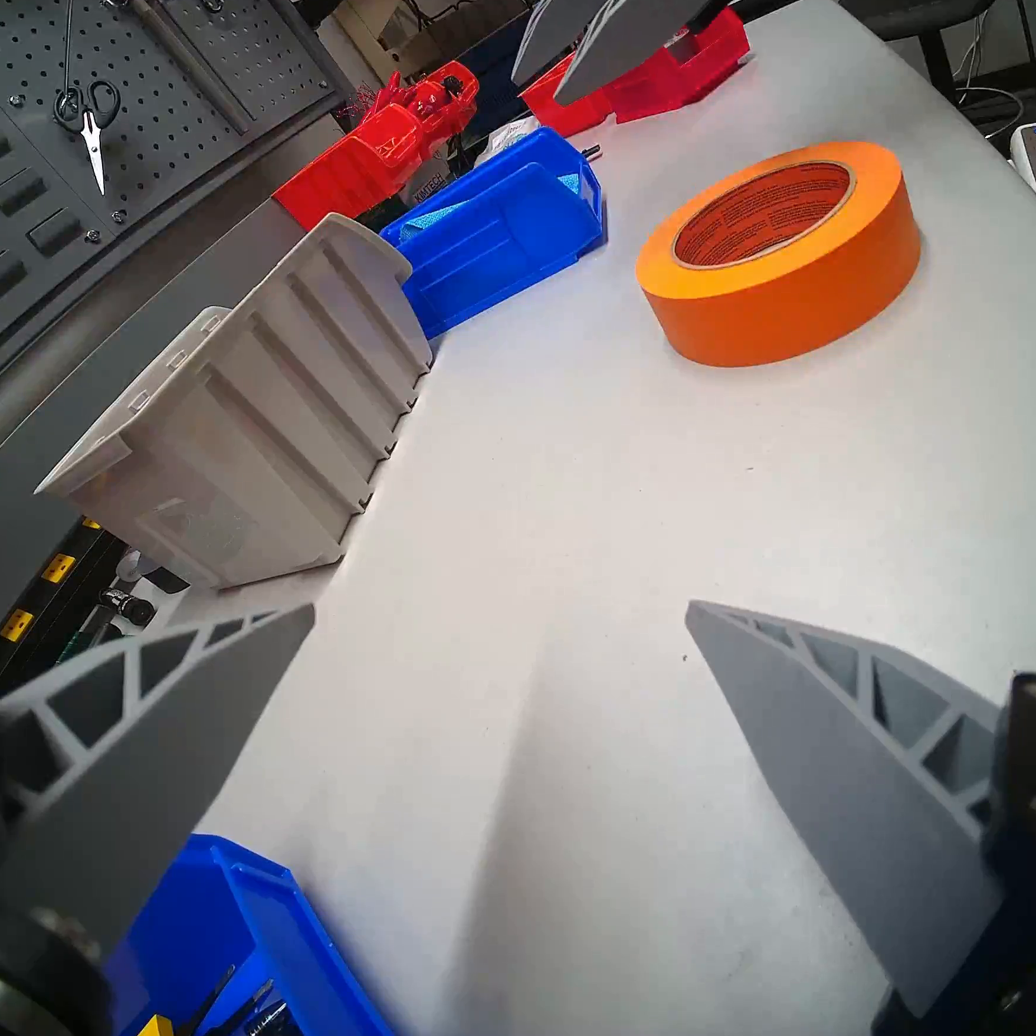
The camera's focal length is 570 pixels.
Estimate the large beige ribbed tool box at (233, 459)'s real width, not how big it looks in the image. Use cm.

roughly 23.5 cm

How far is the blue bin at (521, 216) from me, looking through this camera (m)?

roughly 0.386 m

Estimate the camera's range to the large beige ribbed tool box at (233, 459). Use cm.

roughly 26.3 cm

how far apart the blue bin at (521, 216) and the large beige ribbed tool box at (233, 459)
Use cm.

roughly 25.1 cm

